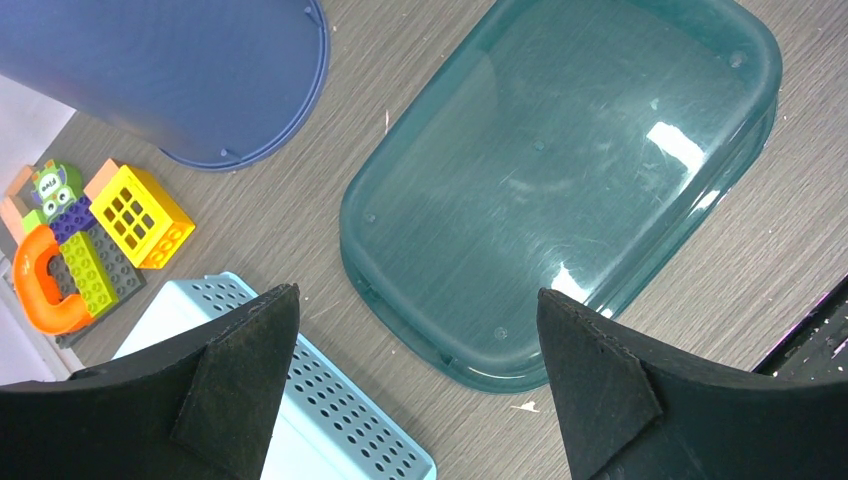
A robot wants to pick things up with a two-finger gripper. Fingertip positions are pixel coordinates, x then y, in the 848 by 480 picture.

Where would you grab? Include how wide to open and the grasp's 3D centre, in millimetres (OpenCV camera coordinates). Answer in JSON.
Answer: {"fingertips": [[621, 241], [657, 263]], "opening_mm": 31, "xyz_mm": [167, 7, 333]}

